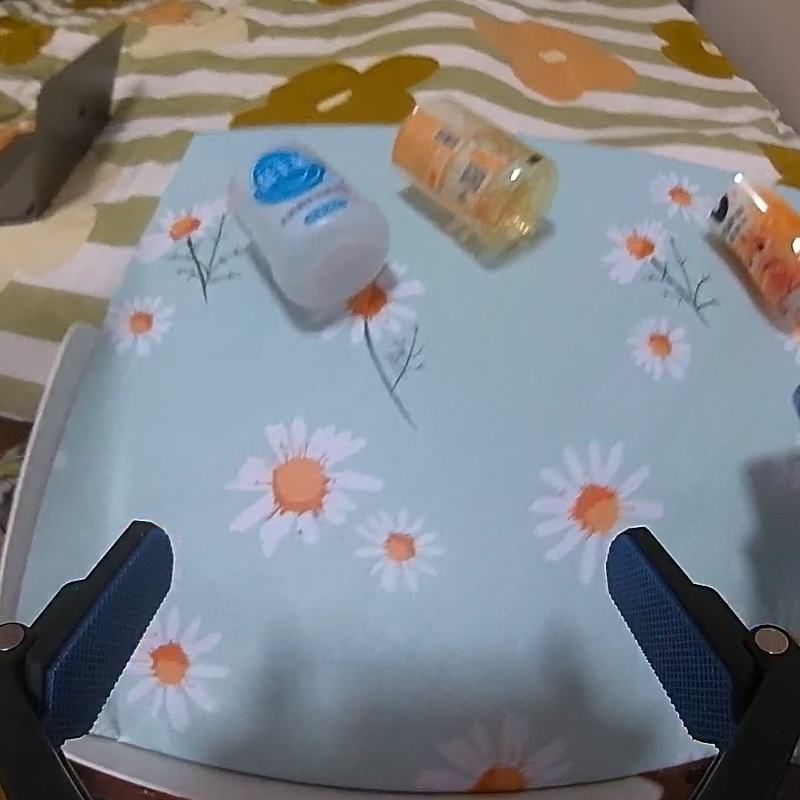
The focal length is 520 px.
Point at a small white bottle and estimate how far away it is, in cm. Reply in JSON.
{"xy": [323, 243], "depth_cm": 22.5}
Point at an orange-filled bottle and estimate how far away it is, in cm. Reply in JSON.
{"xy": [477, 171], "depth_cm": 24.8}
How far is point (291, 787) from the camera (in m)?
0.155
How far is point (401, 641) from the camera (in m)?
0.190
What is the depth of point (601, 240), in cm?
29.3
